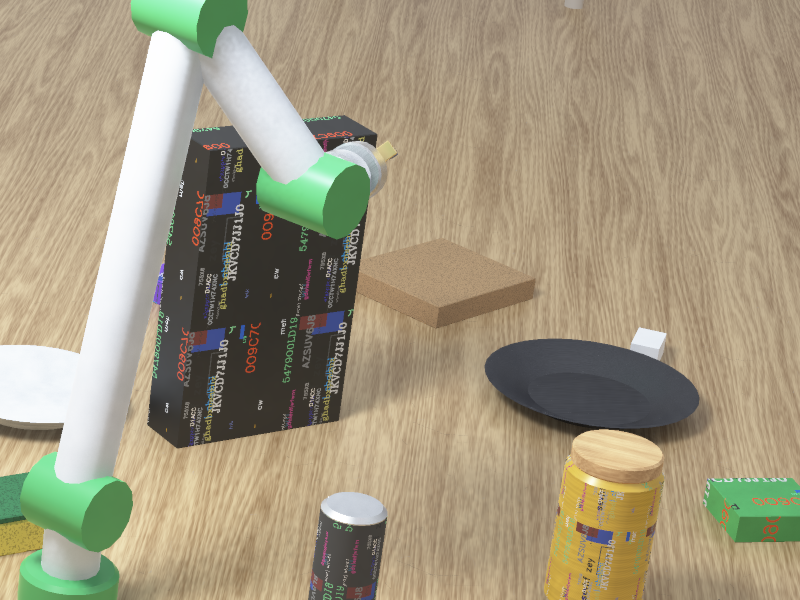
| measured distance the jar seen at <605, 518> to the block seen at <649, 343> (feet) | 2 |
| distance camera to the block seen at <649, 343> (feet) | 9 |
| depth at the jar seen at <605, 518> (feet) | 7 |
| the box seen at <441, 282> z distance from camera (feet) | 10 |
| greater camera distance (the spot at <378, 406>, the spot at <138, 329>) | spot at <378, 406> |
| camera depth of the spot at <519, 376> (feet) | 9 |
| closest between the spot at <696, 31> and the spot at <79, 197> | spot at <79, 197> |
